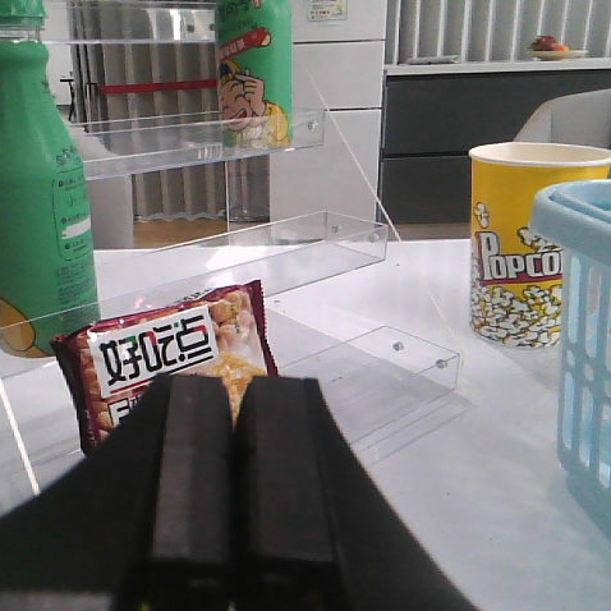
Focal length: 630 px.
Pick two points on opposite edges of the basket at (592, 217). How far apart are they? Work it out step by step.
Actual span ≈ 19.9 cm
Opposite edges: (587, 182), (587, 510)
Span in the image = 510 - 182 = 328 px
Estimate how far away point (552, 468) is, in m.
0.427
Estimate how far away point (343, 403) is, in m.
0.512
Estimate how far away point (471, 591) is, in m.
0.333
